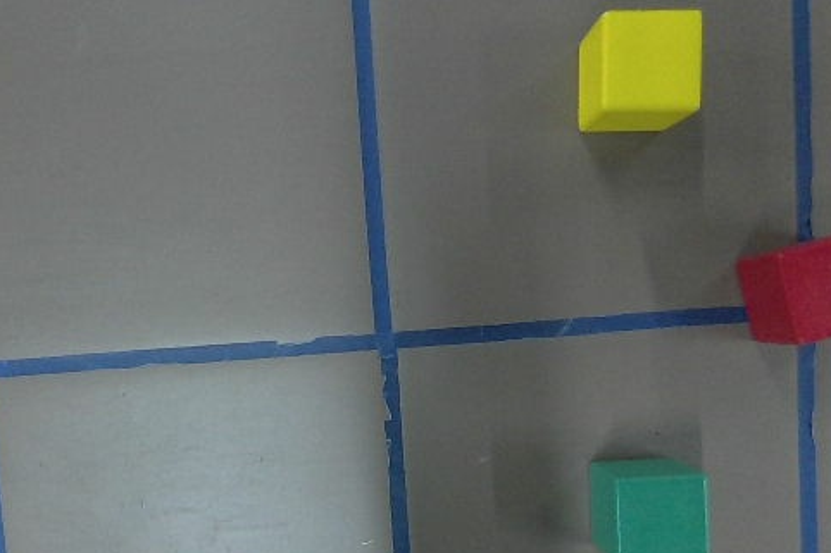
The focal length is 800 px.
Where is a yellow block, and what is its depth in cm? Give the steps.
Position in the image: (640, 55)
Endpoints: (580, 71), (700, 71)
Size in pixels = 700 - 580 = 120 px
Physical size ≈ 6.0 cm
Distance = focal length · physical size / size in pixels = 800 · 6.0 / 120 = 40.0 cm
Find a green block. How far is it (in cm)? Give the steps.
Position in the image: (650, 522)
Endpoints: (591, 515), (707, 510)
Size in pixels = √((707 - 591)² + (515 - 510)²) = 116 px
Physical size ≈ 6.2 cm
Distance = focal length · physical size / size in pixels = 800 · 6.2 / 116 = 42.8 cm
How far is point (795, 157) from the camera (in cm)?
45.0
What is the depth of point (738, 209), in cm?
45.3
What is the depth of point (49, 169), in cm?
45.5
